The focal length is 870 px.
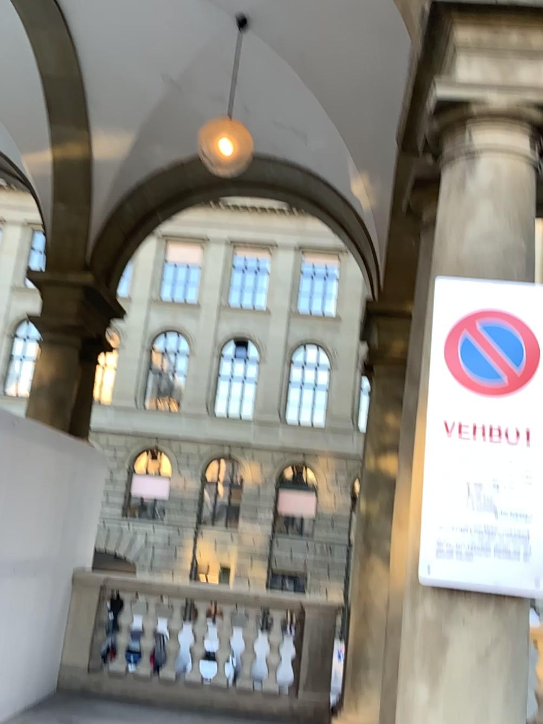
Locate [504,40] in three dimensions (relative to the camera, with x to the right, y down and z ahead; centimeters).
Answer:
(87, -120, 319)

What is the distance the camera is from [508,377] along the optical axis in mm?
2896

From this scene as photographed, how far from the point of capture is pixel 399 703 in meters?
2.85

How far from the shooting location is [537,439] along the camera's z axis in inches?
113

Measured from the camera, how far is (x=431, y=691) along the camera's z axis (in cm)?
278

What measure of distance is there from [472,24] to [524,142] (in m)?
0.52

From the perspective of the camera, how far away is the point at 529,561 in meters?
2.78

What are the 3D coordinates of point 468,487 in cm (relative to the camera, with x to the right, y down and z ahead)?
(64, 41, 284)

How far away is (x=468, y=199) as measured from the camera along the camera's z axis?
3.14 m

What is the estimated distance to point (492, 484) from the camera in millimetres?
2825

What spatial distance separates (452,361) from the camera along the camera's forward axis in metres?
2.94

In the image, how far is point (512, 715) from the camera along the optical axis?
268cm

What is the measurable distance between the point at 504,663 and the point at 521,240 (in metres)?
1.43

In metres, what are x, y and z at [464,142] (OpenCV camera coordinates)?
(0.72, -0.82, 3.19)
